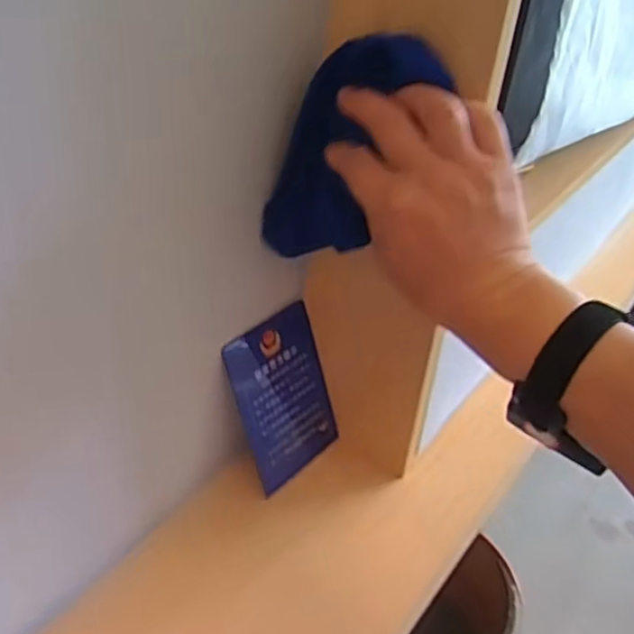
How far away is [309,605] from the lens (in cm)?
55.4

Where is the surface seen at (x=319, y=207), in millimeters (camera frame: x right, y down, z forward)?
(2, -79, 478)

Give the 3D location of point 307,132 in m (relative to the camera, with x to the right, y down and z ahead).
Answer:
(-0.006, -0.130, 0.465)

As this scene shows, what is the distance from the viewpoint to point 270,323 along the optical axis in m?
0.581

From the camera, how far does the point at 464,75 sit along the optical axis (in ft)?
1.347

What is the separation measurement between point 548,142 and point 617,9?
0.450 ft

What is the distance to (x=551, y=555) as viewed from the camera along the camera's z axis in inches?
51.12

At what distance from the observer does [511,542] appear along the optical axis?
1.346 m

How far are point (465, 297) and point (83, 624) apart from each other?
1.218 ft

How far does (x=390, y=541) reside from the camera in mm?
603

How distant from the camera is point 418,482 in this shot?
63.3 cm

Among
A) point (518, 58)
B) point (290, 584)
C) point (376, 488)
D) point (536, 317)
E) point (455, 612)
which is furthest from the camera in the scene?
point (455, 612)

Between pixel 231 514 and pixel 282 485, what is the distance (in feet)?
0.177

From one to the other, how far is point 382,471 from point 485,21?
40.3 centimetres

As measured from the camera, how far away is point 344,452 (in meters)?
0.645

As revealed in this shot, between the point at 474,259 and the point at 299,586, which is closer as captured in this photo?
the point at 474,259

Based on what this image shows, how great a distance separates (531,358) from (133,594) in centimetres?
35.2

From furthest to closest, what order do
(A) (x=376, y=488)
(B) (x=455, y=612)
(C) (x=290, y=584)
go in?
(B) (x=455, y=612) > (A) (x=376, y=488) > (C) (x=290, y=584)

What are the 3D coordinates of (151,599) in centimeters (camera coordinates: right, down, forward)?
(-12.7, 21.7, 52.4)

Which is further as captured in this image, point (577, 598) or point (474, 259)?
point (577, 598)

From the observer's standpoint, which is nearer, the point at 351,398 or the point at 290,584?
the point at 290,584

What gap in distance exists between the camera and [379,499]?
617 mm
